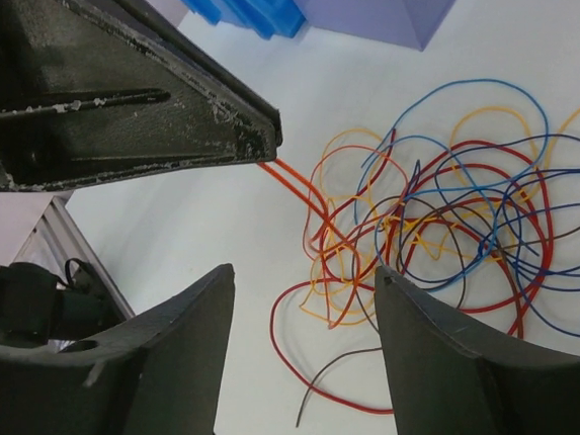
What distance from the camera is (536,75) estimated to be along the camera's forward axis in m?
0.324

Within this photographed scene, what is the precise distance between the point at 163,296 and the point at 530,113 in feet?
1.419

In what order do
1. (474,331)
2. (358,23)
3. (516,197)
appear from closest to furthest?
1. (474,331)
2. (516,197)
3. (358,23)

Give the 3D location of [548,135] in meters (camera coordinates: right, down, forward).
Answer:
(0.200, -0.064, 0.297)

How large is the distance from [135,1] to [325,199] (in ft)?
0.985

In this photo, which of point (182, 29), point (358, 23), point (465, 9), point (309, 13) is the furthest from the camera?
point (182, 29)

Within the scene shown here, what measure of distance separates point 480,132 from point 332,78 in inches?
7.26

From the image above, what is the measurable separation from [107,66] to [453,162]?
0.970ft

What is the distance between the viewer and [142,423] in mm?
68

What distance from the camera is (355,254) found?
36.1 centimetres

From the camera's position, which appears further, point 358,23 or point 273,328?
point 358,23

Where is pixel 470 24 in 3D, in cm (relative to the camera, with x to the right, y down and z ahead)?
(17.4, -18.6, 37.6)

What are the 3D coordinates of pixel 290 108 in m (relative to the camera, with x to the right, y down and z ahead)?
(0.000, -0.129, 0.473)

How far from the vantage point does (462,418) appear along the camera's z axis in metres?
0.064

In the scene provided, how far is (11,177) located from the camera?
0.120 metres

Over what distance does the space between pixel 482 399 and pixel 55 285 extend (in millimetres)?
520

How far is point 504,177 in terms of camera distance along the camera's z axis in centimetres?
30.8

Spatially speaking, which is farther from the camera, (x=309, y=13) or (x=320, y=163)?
(x=309, y=13)

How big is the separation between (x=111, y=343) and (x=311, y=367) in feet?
0.981

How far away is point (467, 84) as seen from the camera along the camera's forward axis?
1.171 ft

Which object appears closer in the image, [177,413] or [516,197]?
[177,413]

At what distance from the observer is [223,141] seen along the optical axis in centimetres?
12.3

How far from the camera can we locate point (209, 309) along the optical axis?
0.365 feet
